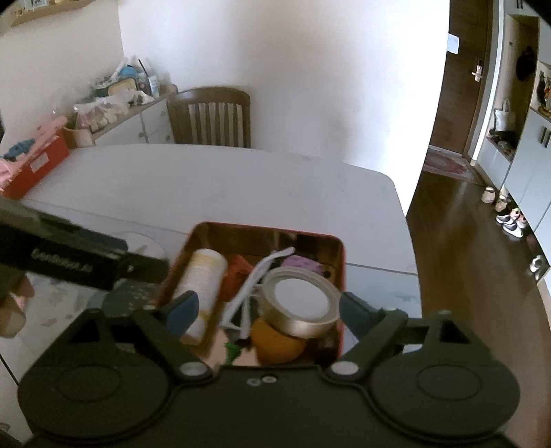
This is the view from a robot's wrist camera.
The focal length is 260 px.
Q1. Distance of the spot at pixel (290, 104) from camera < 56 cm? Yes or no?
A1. no

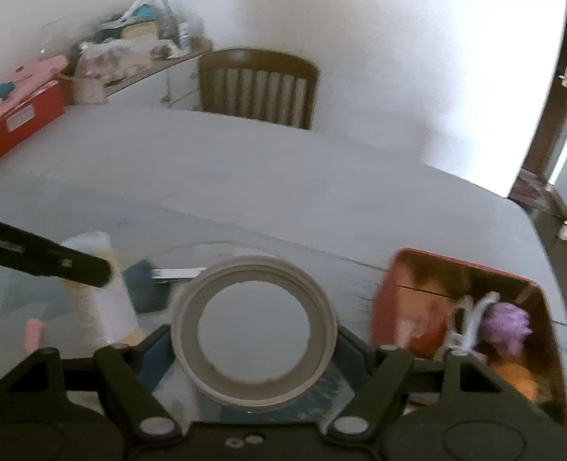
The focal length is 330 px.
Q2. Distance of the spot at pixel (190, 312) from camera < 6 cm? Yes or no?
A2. no

